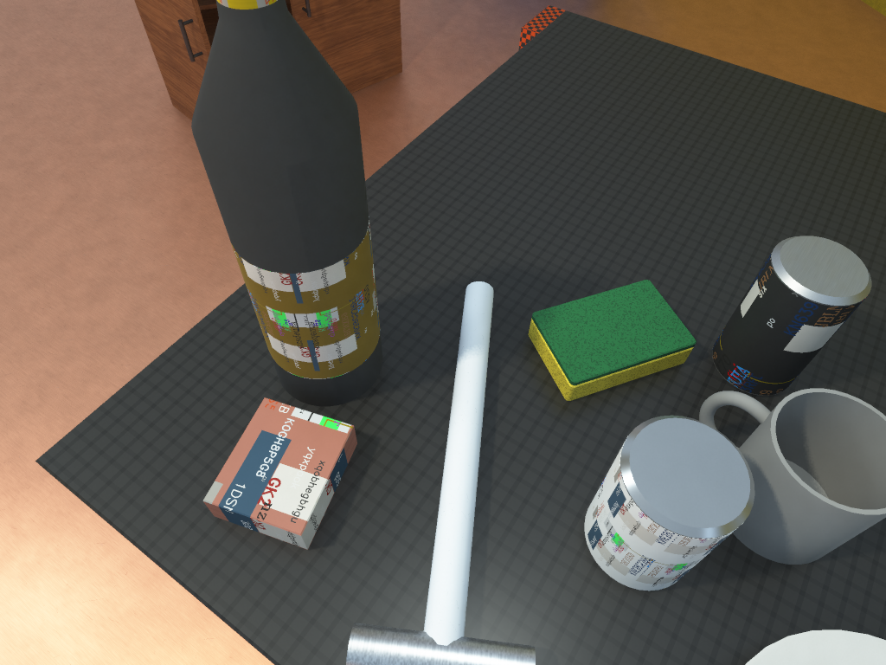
### What is the depth value of the box at (283, 473) (meters)?
0.424

### What's the range from the camera to the mug at (824, 458) (meters)?
0.441

### How far away from the viewer does pixel (485, 340) sit (meters)?
0.506

### Where along the depth axis is pixel (623, 352), counting from the camera (meters)?
0.491

### Depth estimate for the can at (790, 313), please. (Unit: meters)
0.428

### Which of pixel (222, 425) or pixel (845, 519) is the shorter distance from the camera?
pixel (845, 519)

### Does the gap between the lens and pixel (466, 641) exceed 0.2 meters? Yes or no?
Yes

